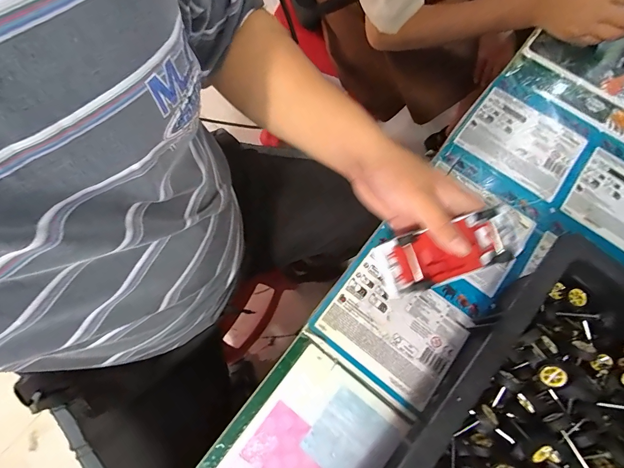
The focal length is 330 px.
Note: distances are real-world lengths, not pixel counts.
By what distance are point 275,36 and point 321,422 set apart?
1.287 feet

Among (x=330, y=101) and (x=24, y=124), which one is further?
(x=330, y=101)

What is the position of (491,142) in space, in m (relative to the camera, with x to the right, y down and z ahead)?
(0.224, -0.114, 0.416)

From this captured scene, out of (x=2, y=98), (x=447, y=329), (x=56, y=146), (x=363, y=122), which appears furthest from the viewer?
(x=447, y=329)

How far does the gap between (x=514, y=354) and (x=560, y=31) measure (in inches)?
17.80

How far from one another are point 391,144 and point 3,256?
286mm

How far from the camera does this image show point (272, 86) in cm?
34.5

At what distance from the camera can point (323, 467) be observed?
310 mm

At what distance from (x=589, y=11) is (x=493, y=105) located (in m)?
0.16

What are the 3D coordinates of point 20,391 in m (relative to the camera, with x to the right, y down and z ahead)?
(-0.344, 0.186, 0.394)

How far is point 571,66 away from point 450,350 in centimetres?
41.6

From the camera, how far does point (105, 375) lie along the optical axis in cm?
37.2

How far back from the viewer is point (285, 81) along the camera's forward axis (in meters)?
0.34

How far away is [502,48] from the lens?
0.68m

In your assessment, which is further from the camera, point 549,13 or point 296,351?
point 549,13

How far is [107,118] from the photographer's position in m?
0.19

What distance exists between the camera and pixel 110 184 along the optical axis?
0.722 feet

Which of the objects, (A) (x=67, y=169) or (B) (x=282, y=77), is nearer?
(A) (x=67, y=169)

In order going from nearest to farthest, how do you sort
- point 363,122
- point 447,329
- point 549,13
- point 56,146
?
point 56,146
point 363,122
point 447,329
point 549,13

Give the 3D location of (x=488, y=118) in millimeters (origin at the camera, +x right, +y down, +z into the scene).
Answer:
(227, -149, 430)

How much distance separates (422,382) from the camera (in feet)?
1.10

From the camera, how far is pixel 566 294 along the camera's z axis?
1.006 ft

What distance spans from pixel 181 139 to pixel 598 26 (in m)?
0.53
